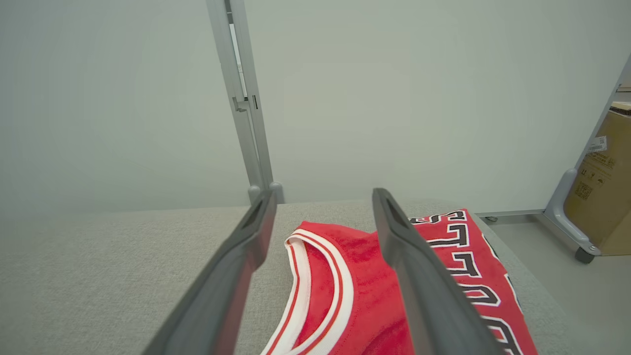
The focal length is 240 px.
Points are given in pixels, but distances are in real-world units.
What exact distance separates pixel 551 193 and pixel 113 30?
1185 millimetres

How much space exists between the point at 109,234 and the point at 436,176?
2.343 feet

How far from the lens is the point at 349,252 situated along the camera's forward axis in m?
0.245

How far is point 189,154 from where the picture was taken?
61.9 cm

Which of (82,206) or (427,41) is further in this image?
(82,206)

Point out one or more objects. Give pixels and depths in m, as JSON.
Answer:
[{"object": "garment", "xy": [364, 276], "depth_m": 0.221}]

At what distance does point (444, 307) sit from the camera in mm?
60

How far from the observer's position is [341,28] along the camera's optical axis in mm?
491

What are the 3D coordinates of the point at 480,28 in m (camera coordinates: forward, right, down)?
(0.470, 0.324, -0.291)

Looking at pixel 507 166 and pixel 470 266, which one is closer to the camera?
pixel 470 266

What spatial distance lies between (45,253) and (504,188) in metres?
0.997

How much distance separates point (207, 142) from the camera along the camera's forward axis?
60.4cm

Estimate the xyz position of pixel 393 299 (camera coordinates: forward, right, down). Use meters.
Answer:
(0.197, 0.062, 0.100)

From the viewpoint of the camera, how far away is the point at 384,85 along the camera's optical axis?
21.28 inches

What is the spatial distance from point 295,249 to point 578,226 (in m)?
0.964

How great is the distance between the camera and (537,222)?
820 millimetres

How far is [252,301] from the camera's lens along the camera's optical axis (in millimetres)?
257

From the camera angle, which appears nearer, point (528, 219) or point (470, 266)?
point (470, 266)
